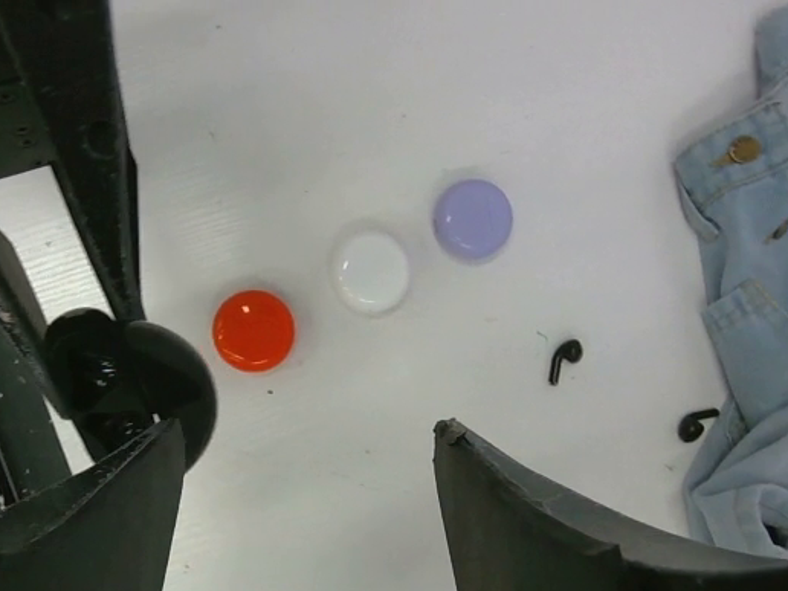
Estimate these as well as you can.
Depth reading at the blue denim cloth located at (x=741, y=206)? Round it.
0.37 m or so.

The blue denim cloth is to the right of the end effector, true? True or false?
True

